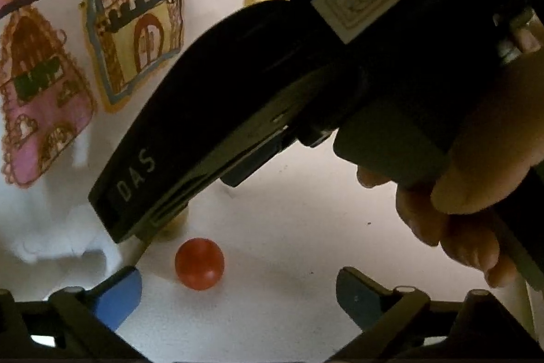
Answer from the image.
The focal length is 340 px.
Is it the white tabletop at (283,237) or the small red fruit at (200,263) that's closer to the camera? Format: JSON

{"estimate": "small red fruit"}

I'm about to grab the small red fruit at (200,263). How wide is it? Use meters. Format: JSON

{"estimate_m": 0.024}

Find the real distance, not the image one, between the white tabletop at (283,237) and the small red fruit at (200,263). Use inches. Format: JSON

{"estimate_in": 2.2}

